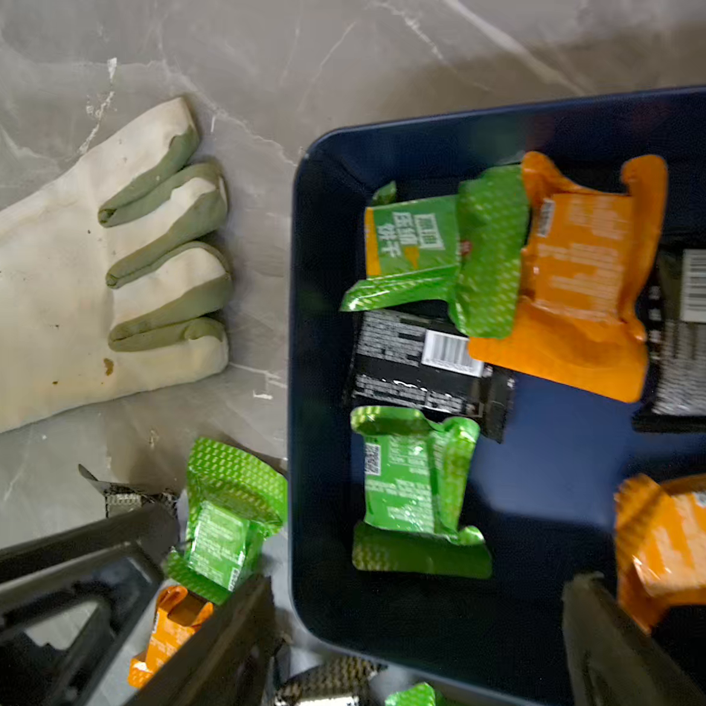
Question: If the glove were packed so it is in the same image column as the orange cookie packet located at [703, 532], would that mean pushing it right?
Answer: yes

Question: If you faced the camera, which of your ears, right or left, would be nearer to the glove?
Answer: right

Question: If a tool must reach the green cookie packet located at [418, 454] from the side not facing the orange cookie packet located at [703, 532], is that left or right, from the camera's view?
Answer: left

